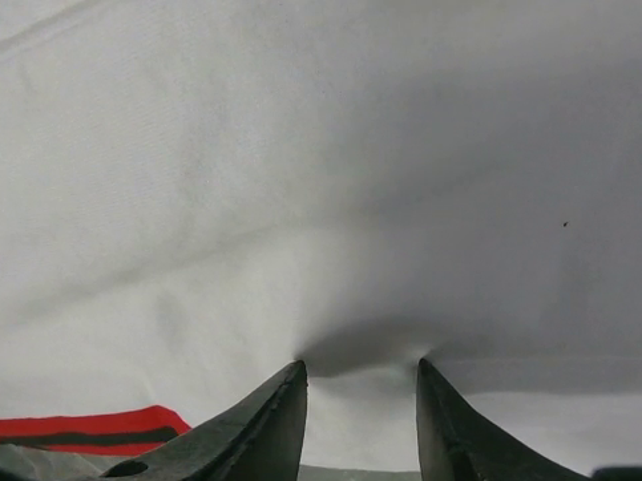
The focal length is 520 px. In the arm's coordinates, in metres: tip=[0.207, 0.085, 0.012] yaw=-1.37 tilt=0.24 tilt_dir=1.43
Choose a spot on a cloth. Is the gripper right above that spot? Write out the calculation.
Cloth: at (206, 190)
Going straight down, the gripper lands at: (363, 367)
Offset right in the picture ≈ -0.037 m
Offset up in the picture ≈ 0.053 m
Picture right, in the arm's axes = (cos(yaw), sin(yaw)) = (cos(-1.37), sin(-1.37)) = (0.199, -0.980)
Picture up, in the arm's axes = (-sin(yaw), cos(yaw)) = (0.980, 0.199)
Move = offset right × picture right + offset up × picture up = -0.037 × (0.199, -0.980) + 0.053 × (0.980, 0.199) = (0.045, 0.047) m
Target = tip + move = (0.207, 0.085) + (0.045, 0.047) = (0.252, 0.132) m
Distance to move = √(0.045² + 0.047²) = 0.065 m
Lined up (within 0.02 m)? 0.065 ≥ 0.02, so no
